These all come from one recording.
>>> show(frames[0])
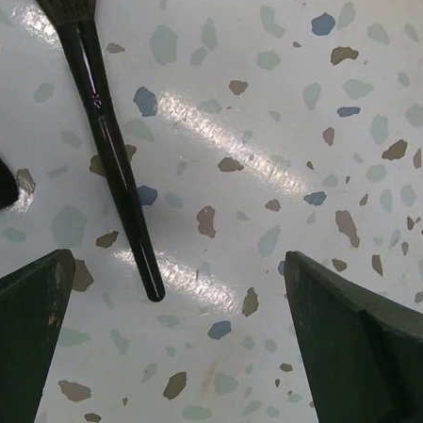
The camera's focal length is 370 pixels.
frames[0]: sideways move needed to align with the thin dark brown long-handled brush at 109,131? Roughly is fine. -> 0.04 m left, roughly.
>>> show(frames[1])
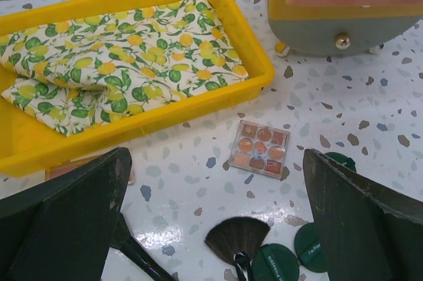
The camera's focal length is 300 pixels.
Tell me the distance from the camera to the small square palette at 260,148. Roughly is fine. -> Depth: 0.39 m.
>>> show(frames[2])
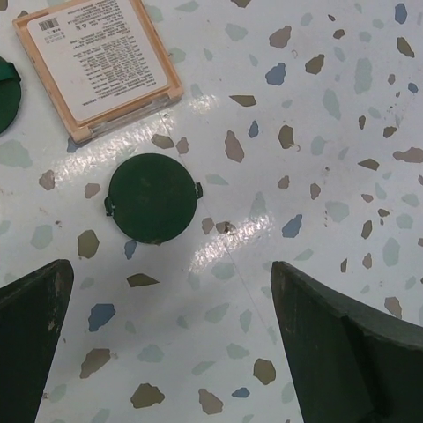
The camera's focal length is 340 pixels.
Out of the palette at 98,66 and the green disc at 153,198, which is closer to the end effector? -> The green disc is nearest.
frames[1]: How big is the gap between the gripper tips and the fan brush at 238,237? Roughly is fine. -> It's 0.22 m.
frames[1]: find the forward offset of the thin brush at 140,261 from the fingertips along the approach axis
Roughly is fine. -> Around 0.01 m to go.
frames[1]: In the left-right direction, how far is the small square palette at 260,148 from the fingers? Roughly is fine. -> Looks like 0.05 m right.
